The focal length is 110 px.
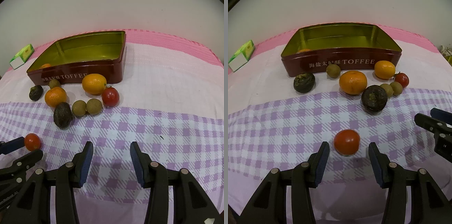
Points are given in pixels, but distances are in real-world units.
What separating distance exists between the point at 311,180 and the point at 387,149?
0.107 meters

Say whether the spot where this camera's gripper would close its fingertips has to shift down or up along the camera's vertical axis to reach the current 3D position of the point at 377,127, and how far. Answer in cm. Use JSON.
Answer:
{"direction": "up", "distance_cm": 1.8}

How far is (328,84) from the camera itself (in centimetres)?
17.8

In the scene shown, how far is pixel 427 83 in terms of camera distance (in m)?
0.185

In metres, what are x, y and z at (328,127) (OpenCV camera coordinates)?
(-0.016, 0.021, 0.143)

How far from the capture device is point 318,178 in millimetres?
69

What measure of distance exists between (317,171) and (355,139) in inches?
2.18

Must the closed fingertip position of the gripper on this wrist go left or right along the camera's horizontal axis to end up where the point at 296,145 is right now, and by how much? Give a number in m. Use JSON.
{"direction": "left", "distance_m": 0.070}

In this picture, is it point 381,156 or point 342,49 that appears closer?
point 381,156

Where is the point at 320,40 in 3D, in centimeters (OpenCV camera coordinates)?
(-6.1, -21.5, 26.2)

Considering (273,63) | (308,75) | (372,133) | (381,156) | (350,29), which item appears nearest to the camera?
(381,156)

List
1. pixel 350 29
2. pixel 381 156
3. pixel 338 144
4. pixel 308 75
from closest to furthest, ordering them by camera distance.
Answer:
pixel 381 156, pixel 338 144, pixel 308 75, pixel 350 29

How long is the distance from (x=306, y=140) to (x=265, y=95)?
0.134 meters

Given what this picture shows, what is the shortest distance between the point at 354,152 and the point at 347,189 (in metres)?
0.052

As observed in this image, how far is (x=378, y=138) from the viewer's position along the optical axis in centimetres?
13.5

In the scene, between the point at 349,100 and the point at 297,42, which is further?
the point at 297,42

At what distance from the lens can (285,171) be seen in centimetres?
7.0

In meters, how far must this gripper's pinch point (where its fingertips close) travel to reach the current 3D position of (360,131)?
0.026

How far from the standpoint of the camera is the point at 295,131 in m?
0.141

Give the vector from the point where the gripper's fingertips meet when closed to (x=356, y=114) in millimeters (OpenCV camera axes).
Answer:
(14, -37, 23)

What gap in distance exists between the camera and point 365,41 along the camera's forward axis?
256mm

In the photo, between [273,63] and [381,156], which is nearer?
[381,156]

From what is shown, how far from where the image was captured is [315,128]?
144 mm

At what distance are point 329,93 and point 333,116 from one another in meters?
0.040

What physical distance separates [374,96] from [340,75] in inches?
3.28

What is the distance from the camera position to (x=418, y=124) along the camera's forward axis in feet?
0.393

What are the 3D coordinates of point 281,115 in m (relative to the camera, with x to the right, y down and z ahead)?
(-0.095, 0.005, 0.153)
